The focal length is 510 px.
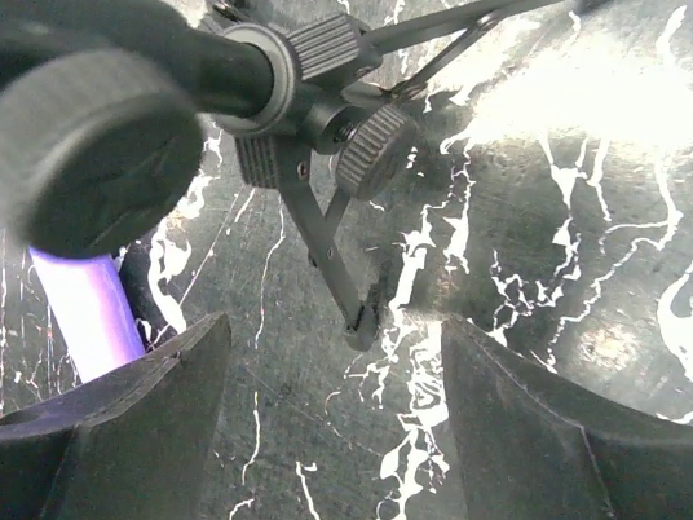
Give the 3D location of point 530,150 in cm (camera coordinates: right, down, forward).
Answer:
(6.5, -3.8, 17.8)

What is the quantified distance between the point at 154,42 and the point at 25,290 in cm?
28.1

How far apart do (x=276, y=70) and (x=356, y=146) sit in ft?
0.073

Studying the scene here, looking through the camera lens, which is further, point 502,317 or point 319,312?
point 319,312

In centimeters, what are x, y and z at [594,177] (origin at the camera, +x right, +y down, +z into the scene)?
(8.4, -2.8, 17.3)

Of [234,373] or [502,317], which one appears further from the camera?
[234,373]

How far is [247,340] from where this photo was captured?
23.9 centimetres

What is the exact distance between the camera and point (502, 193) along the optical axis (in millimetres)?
185

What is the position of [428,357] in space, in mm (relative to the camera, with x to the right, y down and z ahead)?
(33, 40, 207)

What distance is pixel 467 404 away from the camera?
0.388 ft

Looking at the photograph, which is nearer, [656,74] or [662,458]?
[662,458]

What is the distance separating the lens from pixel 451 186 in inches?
7.51

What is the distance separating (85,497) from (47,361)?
0.271m

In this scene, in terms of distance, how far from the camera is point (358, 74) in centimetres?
10.6

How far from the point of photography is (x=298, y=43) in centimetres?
10.0

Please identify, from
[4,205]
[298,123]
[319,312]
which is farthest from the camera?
[319,312]

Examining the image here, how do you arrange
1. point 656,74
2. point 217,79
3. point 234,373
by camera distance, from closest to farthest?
point 217,79 → point 656,74 → point 234,373

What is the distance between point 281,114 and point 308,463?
188 millimetres

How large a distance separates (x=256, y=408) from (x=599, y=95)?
0.195 metres

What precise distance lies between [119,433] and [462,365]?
7.9 cm

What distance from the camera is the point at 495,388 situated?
0.319 ft

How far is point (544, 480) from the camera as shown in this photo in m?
0.075

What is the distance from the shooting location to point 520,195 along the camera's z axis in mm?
182
